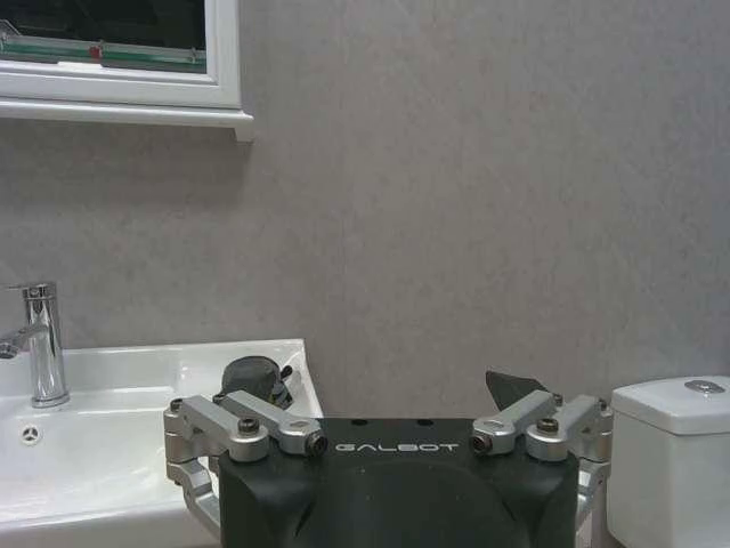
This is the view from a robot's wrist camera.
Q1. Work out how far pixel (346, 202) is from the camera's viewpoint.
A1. around 84.6 cm

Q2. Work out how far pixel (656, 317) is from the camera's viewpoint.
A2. around 101.4 cm

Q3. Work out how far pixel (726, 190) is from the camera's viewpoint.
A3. around 103.0 cm

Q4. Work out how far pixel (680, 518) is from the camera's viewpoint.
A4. around 84.2 cm

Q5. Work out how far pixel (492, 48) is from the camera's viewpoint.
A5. around 88.5 cm

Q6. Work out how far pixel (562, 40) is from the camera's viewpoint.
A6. around 91.5 cm

